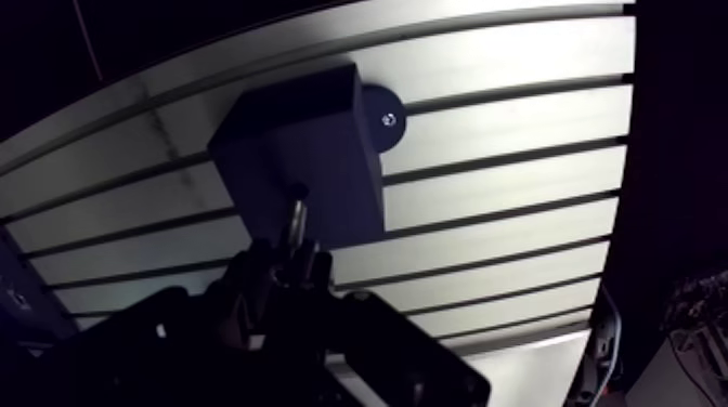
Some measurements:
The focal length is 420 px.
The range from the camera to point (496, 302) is 14.7 inches.
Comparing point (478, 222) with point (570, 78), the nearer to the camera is point (570, 78).
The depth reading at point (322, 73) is 9.3 inches.
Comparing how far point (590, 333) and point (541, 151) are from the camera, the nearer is point (541, 151).
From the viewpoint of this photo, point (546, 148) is 10.9 inches away.
